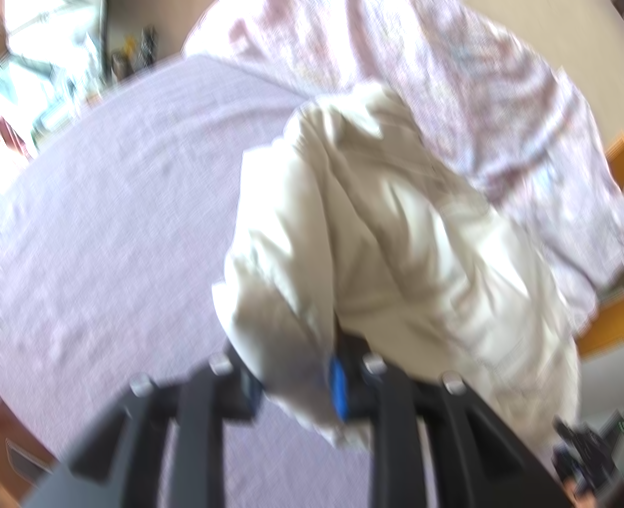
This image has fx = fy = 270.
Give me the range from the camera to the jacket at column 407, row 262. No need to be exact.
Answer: 0.16 meters
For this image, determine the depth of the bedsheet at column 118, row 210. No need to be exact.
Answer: 0.16 meters
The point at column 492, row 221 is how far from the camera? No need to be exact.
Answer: 0.20 meters
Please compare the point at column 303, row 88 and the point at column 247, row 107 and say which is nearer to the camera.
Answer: the point at column 247, row 107
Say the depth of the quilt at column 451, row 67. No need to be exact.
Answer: 0.26 meters
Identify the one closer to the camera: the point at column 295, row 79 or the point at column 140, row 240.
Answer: the point at column 140, row 240
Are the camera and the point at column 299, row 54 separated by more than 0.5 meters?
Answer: nope
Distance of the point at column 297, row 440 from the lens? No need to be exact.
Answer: 0.15 meters
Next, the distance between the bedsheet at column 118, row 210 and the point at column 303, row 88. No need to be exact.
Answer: 0.28 meters
